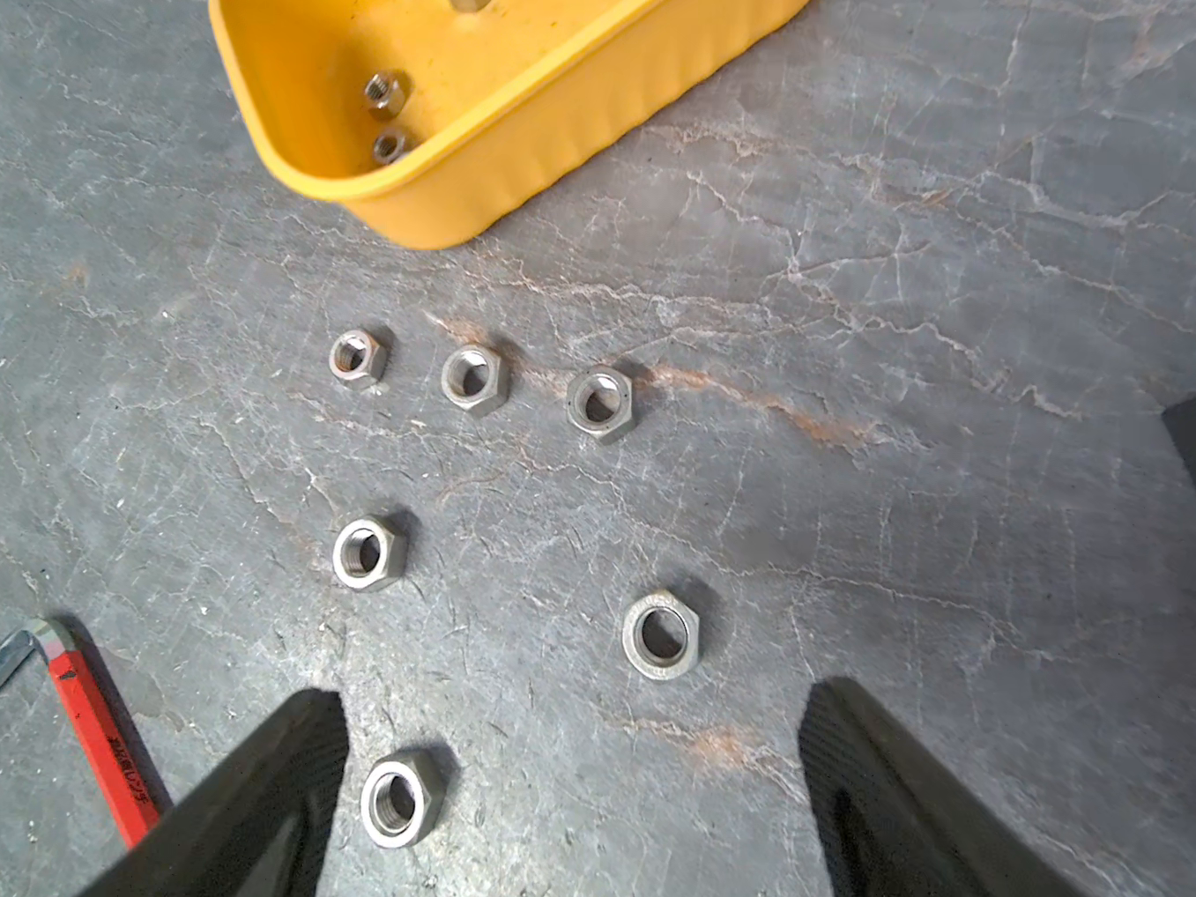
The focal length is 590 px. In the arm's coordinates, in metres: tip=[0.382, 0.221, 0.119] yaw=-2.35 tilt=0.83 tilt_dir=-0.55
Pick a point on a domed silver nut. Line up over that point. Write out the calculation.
Domed silver nut: at (405, 781)
Where the gripper would land: (649, 683)
Error right in the image ~ -0.087 m
Error up in the image ~ -0.033 m
Image right, in the arm's axes = (cos(yaw), sin(yaw)) = (cos(-2.35), sin(-2.35)) = (-0.703, -0.711)
Image up, in the arm's axes = (-sin(yaw), cos(yaw)) = (0.711, -0.703)
Move = error right * image right + error up * image up = -0.087 * (-0.703, -0.711) + (-0.033) * (0.711, -0.703) = (0.038, 0.085) m
New position = tip + move = (0.382, 0.221) + (0.038, 0.085) = (0.420, 0.306) m
Distance to move = sqrt(0.038**2 + 0.085**2) = 0.093 m
Lined up to begin with (within 0.02 m)? 0.093 >= 0.02, so no
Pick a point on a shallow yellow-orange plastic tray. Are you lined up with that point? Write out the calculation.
Shallow yellow-orange plastic tray: at (623, 10)
Where the gripper would land: (649, 683)
Error right in the image ~ 0.003 m
Error up in the image ~ 0.190 m
Image right, in the arm's axes = (cos(yaw), sin(yaw)) = (cos(-2.35), sin(-2.35)) = (-0.703, -0.711)
Image up, in the arm's axes = (-sin(yaw), cos(yaw)) = (0.711, -0.703)
Move = error right * image right + error up * image up = 0.003 * (-0.703, -0.711) + 0.190 * (0.711, -0.703) = (0.133, -0.136) m
New position = tip + move = (0.382, 0.221) + (0.133, -0.136) = (0.515, 0.085) m
Distance to move = sqrt(0.133**2 + (-0.136)**2) = 0.190 m
Lined up (within 0.02 m)? 0.190 >= 0.02, so no
